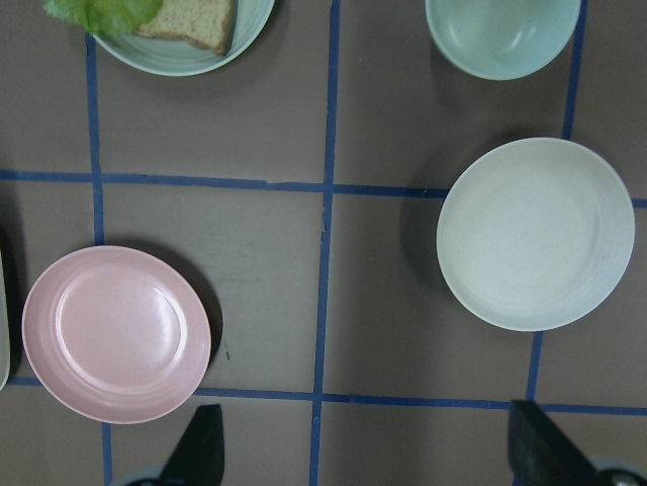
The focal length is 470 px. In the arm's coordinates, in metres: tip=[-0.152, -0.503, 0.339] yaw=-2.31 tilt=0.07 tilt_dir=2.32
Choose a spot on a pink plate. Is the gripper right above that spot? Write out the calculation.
Pink plate: pixel (117, 336)
Going straight down, the gripper lands at: (339, 240)
Offset right in the picture ~ -0.249 m
Offset up in the picture ~ -0.108 m
Picture right, in the arm's axes = (cos(yaw), sin(yaw)) = (cos(-2.31), sin(-2.31)) = (-0.674, -0.739)
Picture up, in the arm's axes = (-sin(yaw), cos(yaw)) = (0.739, -0.674)
Move = offset right * picture right + offset up * picture up = -0.249 * (-0.674, -0.739) + (-0.108) * (0.739, -0.674) = (0.088, 0.257) m
Goal = tip + move = (-0.152, -0.503) + (0.088, 0.257) = (-0.064, -0.246) m
Distance to move = sqrt(0.088**2 + 0.257**2) = 0.272 m
Lined up (within 0.02 m)? 0.272 >= 0.02, so no
